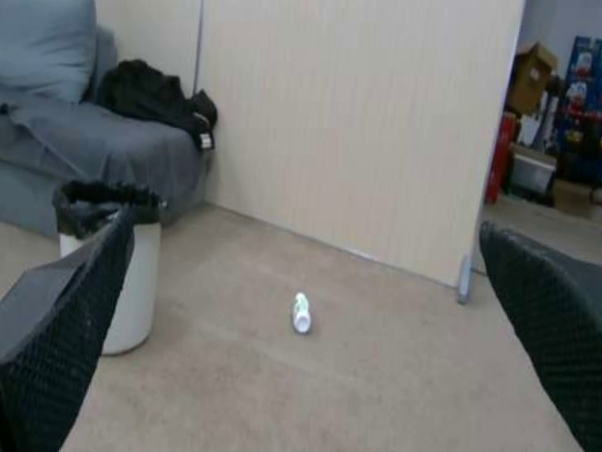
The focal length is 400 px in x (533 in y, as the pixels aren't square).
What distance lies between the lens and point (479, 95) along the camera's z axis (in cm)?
159.9

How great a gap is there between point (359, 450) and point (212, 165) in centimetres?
137.8

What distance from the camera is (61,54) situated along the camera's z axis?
1710mm

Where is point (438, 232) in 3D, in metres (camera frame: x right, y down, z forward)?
(0.557, 0.022, 1.688)

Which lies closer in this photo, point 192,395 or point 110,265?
point 110,265

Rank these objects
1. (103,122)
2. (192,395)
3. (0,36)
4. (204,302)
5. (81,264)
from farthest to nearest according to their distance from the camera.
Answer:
(0,36), (103,122), (204,302), (192,395), (81,264)

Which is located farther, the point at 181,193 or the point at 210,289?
the point at 181,193

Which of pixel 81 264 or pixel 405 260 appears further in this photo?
pixel 405 260

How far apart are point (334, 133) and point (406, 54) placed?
0.368 m

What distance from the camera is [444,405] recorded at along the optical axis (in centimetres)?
99.2

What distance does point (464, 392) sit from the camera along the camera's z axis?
1.060 metres

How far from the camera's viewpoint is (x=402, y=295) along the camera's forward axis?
4.986ft

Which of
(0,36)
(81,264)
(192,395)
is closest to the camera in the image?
(81,264)

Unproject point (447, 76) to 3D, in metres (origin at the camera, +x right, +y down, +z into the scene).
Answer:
(0.564, -0.432, 1.623)

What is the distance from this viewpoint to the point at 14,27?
5.662 ft

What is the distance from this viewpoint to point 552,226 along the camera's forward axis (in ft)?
10.448

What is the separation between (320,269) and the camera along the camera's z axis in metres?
1.569

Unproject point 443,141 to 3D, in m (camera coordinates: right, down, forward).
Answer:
(0.562, -0.248, 1.650)

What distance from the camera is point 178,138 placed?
1.579 meters

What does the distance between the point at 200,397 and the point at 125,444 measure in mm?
174

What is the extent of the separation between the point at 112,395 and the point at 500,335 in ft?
3.961

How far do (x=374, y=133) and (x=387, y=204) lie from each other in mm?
230

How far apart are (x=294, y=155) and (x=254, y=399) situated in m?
1.090
